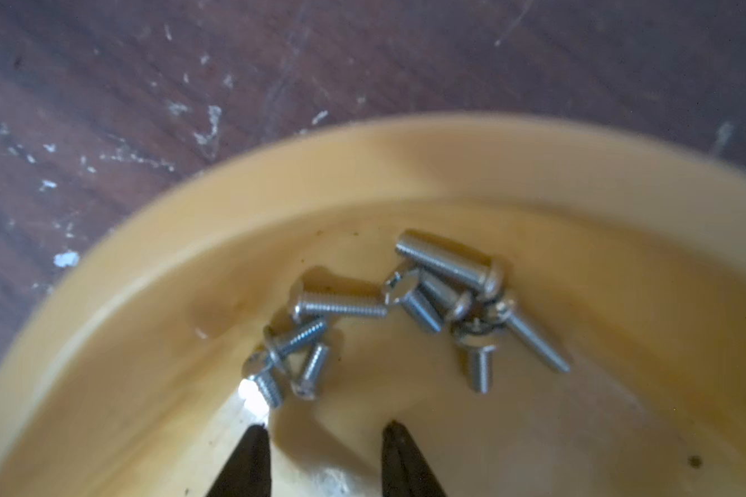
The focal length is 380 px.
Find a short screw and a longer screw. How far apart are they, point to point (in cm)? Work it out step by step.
Short screw: at (310, 304), depth ≈ 9.2 cm
Longer screw: at (452, 304), depth ≈ 8.8 cm
Offset across the image ≈ 3.3 cm
Depth offset = 9.2 - 8.8 = 0.4 cm
Straight-line distance = sqrt(offset across the image^2 + depth offset^2) = sqrt(3.3^2 + 0.4^2) = 3.3 cm
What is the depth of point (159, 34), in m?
0.096
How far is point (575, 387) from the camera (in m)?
0.090
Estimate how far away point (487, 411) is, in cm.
9.2
